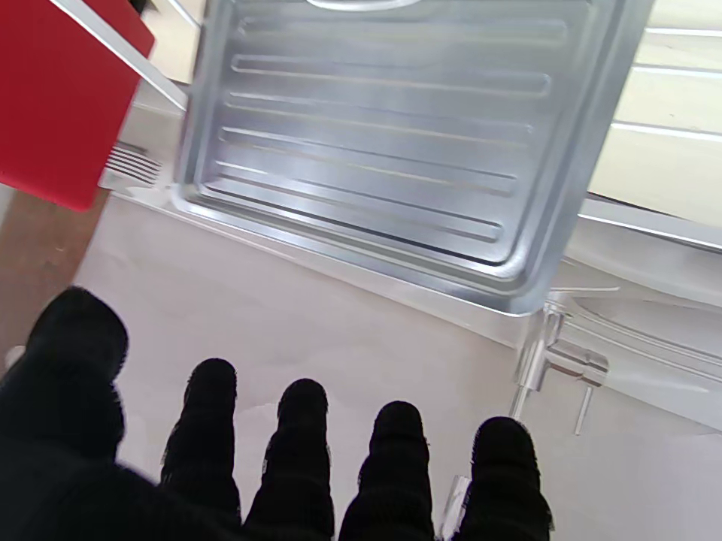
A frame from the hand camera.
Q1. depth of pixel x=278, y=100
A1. About 24.3 centimetres.

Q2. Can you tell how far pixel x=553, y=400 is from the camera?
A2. It's roughly 42.7 centimetres from the lens.

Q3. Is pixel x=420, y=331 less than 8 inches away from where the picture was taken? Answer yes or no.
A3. no

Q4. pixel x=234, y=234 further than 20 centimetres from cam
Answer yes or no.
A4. yes

